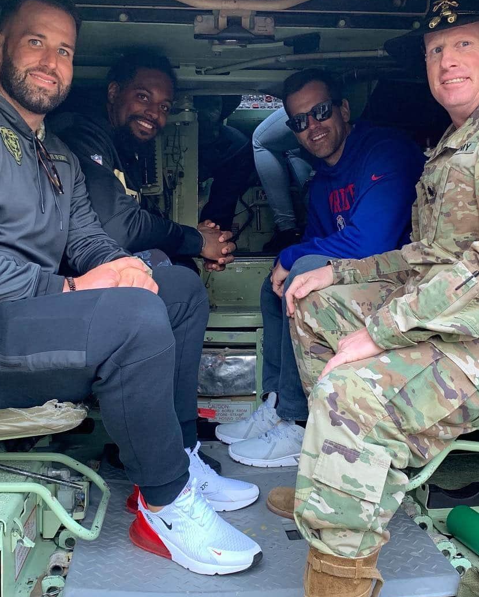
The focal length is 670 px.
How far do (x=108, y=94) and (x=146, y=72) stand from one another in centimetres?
28

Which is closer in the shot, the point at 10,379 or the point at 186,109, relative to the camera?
the point at 10,379

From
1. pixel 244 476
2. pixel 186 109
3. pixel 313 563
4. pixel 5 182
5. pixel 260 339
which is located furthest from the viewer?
pixel 186 109

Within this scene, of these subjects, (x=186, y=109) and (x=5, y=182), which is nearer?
(x=5, y=182)

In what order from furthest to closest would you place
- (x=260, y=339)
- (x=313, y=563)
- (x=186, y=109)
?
(x=186, y=109) → (x=260, y=339) → (x=313, y=563)

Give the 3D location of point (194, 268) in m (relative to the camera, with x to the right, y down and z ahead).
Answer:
(-0.25, -0.17, 3.72)

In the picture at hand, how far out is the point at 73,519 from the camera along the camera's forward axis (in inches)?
84.6

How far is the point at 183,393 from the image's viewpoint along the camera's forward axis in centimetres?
245

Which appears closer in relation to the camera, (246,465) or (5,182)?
(5,182)

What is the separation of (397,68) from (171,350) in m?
2.35

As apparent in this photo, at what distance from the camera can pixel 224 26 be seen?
2943 millimetres

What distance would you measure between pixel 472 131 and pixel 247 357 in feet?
5.06

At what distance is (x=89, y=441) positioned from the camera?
312 centimetres

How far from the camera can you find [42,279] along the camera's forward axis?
2.08m

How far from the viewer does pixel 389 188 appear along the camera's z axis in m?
2.94

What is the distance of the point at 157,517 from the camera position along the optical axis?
2066mm

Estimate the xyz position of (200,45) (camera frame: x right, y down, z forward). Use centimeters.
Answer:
(-20, -128, 338)

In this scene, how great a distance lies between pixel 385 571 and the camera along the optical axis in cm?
198

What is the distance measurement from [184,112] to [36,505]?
2.48 meters

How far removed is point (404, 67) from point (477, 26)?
124 centimetres

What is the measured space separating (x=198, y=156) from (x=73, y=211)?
1694mm

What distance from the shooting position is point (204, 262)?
371 cm

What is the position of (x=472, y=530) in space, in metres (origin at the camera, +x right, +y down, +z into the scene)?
(0.76, 0.76, 2.18)
